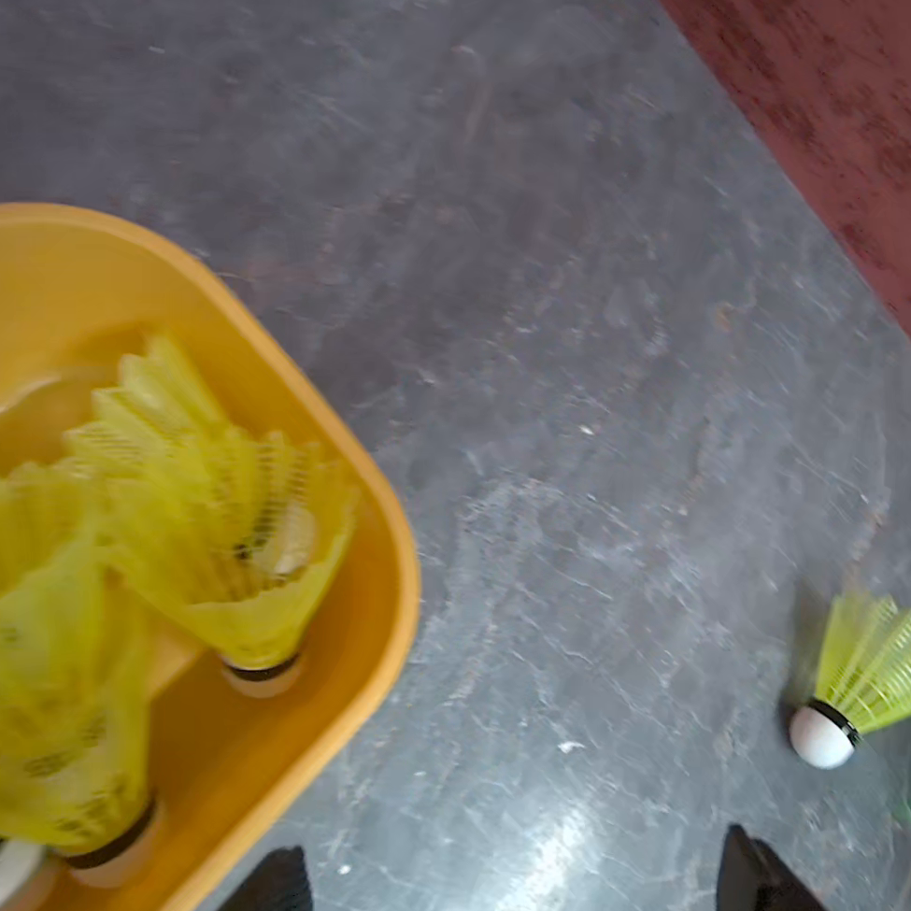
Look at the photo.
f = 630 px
1. Would shoving the gripped shuttlecock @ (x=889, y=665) rightward bring it closer to the middle of the picture?
No
2. If you kept only the pixel columns with index below width / 2, would the gripped shuttlecock still be visible?
No
